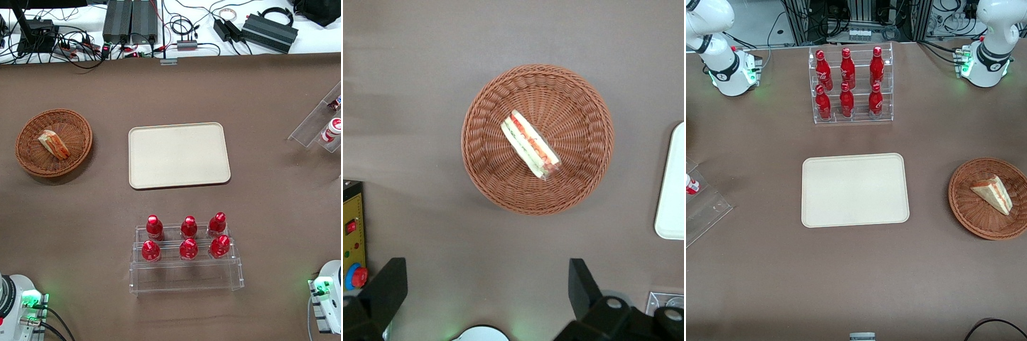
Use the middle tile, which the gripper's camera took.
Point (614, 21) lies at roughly 531 mm from the camera.
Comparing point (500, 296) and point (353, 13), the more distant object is point (500, 296).
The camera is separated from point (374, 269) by 673 mm.
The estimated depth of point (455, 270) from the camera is 667 mm.
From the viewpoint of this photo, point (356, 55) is 559 mm away.
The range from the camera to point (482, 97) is 516 mm.
